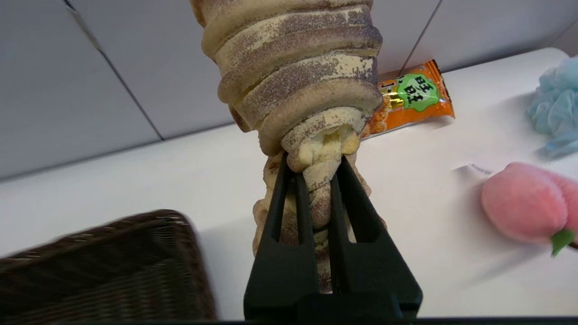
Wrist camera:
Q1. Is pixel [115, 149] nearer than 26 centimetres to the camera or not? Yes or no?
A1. no

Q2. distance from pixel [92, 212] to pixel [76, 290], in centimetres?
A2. about 11 centimetres

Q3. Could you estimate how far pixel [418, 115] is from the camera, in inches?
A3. about 19 inches

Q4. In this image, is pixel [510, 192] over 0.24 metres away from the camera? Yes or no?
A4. yes

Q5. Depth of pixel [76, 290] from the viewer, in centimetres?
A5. about 34 centimetres

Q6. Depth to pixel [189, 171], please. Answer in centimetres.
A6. about 44 centimetres

